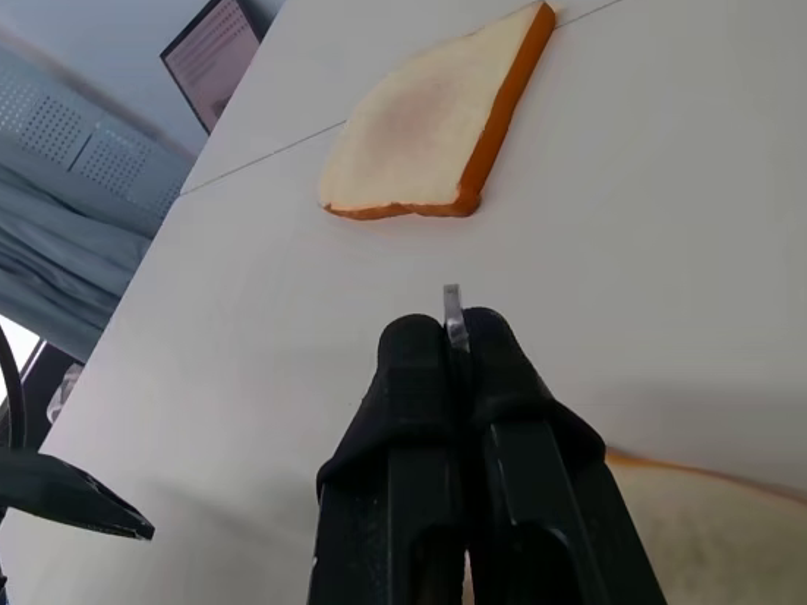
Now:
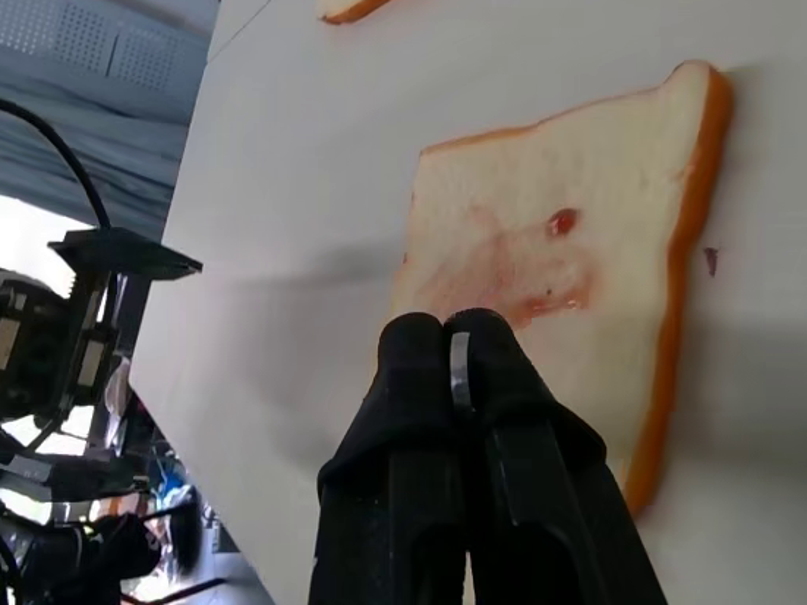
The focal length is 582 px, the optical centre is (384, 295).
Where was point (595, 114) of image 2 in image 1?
[723, 504]
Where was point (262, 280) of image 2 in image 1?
[198, 486]
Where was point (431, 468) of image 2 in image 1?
on the gripper
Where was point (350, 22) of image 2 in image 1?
[358, 220]
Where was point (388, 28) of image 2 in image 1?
[404, 244]
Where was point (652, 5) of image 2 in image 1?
[774, 358]
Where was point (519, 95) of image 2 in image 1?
[579, 399]
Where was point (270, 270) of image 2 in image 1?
[210, 477]
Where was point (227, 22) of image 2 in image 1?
[212, 163]
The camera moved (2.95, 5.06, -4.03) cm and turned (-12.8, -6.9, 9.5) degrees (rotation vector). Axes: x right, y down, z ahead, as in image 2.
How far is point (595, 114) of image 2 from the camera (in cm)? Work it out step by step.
Match in image 1: (723, 504)
Lens distortion: small
Corrected for the turn = (723, 504) rotated by (12.8, 6.9, -9.5) degrees = (827, 312)
Disparity in x = 827 − 595 = 232 px
Pixels from centre = 827 − 384 = 443 px
Depth = (focal length × move right − pixels from centre × move ahead) / disparity = (582 × 2.95 − 443 × (-4.03)) / 232 = (1716.9 − (-1785.29)) / 232 = 3502.19 / 232 = 15.1 cm
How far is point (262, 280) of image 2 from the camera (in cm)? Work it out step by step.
Match in image 1: (198, 486)
Lens distortion: small
Corrected for the turn = (198, 486) rotated by (12.8, 6.9, -9.5) degrees = (301, 367)
Disparity in y = 367 − 280 = 87 px
Pixels from centre = 367 − 295 = 72 px
Depth = (focal length × move down − pixels from centre × move ahead) / disparity = (582 × 5.06 − 72 × (-4.03)) / 87 = (2944.92 − (-290.16)) / 87 = 3235.08 / 87 = 37.2 cm
